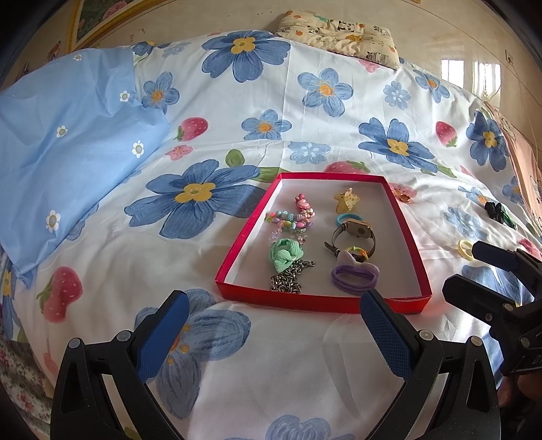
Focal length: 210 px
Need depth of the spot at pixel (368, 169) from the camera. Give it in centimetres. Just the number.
44.1
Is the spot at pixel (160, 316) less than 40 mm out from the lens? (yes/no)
No
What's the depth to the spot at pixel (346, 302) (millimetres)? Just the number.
168
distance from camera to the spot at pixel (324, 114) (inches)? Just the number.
22.1
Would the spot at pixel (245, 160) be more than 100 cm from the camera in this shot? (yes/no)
No
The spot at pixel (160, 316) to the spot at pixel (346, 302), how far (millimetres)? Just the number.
146
